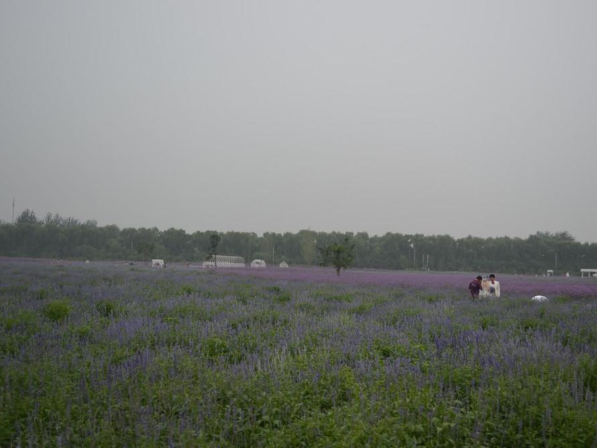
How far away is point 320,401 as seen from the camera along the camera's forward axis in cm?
422

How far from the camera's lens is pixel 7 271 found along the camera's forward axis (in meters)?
21.0

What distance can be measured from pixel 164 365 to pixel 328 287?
12.7 metres

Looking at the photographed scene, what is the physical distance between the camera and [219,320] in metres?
7.98

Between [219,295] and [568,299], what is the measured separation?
1480 cm

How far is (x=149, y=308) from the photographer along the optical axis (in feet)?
30.2

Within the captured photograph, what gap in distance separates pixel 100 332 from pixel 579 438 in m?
6.98

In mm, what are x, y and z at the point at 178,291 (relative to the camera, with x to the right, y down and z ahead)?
(-4161, 2349, 13258)

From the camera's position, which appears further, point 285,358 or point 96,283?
point 96,283

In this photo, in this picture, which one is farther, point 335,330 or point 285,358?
point 335,330

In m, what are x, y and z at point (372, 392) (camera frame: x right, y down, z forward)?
(0.81, 1.82, 4.04)

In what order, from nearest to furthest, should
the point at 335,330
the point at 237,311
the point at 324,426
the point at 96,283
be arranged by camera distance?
1. the point at 324,426
2. the point at 335,330
3. the point at 237,311
4. the point at 96,283

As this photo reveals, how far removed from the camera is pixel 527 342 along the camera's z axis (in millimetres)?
5912

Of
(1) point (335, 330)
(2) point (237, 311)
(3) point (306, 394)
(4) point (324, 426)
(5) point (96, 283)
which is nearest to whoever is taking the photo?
(4) point (324, 426)

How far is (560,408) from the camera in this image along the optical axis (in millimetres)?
3825

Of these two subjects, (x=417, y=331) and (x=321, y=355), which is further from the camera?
(x=417, y=331)

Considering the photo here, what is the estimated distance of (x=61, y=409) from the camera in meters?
4.01

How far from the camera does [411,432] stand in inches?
137

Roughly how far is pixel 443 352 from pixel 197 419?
3446 mm

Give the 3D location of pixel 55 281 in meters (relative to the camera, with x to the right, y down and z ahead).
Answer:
(-10.02, 2.37, 15.97)

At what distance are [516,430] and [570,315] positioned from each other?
25.5ft

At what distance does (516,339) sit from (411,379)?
100 inches

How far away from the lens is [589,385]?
4.83 meters
